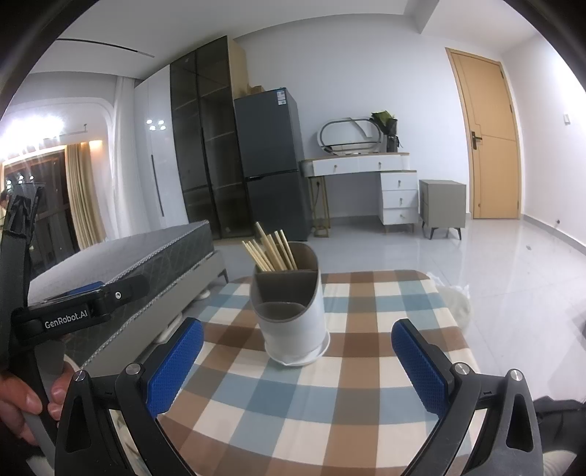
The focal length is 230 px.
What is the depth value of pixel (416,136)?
1874 mm
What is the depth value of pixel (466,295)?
886 mm
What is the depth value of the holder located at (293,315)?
313 mm
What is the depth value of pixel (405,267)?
1313 mm
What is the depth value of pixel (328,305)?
491 mm
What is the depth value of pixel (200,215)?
2227 mm
